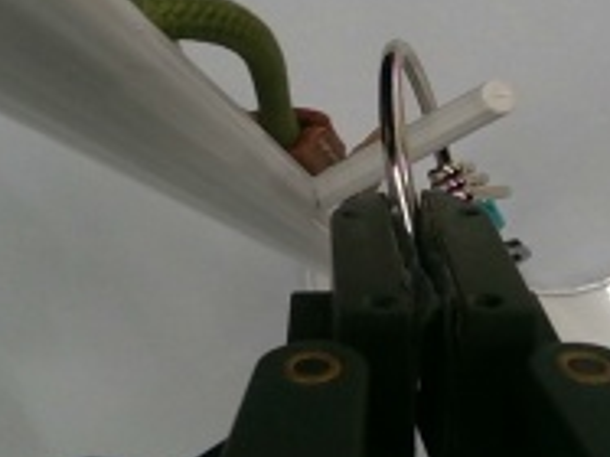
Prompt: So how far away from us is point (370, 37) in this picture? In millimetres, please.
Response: Around 313 mm.

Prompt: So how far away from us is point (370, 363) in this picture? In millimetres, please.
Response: Around 80 mm.

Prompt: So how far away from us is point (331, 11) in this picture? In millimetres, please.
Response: Around 321 mm.

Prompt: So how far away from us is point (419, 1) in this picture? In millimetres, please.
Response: Around 309 mm.

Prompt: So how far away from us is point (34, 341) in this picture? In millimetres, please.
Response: Around 336 mm.

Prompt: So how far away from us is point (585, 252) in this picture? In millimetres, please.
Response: Around 270 mm.

